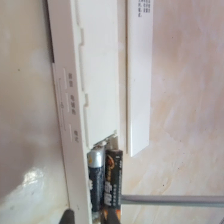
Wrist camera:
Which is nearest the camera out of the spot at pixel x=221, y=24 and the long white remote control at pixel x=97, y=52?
The long white remote control at pixel x=97, y=52 is in front.
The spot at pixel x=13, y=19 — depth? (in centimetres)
Roughly 8.2 cm.
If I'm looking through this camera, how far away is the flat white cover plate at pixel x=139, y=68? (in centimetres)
Around 15.7 cm.
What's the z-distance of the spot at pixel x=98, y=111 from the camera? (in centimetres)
I'd estimate 10.3 cm.
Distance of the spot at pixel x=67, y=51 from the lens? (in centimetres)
8.7 cm or so.
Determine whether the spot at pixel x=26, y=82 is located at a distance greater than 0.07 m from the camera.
yes
